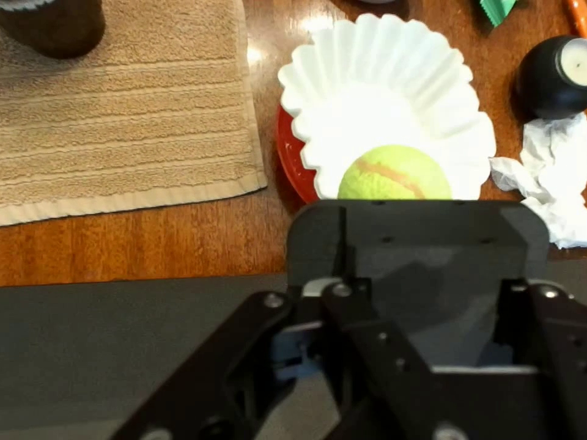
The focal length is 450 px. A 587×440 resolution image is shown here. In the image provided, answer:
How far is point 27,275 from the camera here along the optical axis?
0.328m

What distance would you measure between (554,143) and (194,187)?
30.5cm

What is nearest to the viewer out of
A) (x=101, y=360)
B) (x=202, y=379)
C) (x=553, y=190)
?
(x=202, y=379)

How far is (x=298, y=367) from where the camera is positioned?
0.119 m

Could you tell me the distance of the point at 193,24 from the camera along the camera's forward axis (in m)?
0.352

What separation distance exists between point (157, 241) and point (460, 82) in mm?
242

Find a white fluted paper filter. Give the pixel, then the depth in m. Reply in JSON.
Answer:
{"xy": [381, 73], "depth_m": 0.296}

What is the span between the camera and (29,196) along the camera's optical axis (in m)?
0.329

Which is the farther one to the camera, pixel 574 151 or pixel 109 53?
pixel 574 151

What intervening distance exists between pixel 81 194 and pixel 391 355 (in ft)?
0.983

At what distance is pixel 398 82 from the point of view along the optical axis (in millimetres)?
298

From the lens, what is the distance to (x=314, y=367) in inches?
4.75

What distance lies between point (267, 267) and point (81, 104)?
17.9 centimetres

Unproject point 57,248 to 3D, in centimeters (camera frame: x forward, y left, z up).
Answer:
(33.2, 16.4, -2.0)

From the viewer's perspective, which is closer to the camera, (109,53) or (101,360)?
(109,53)

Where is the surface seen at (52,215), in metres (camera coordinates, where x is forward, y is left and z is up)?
(0.331, 0.167, 0.003)

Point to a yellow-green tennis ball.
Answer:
[396,178]

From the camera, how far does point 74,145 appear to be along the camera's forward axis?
0.338 meters

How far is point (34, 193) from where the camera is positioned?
0.330 m
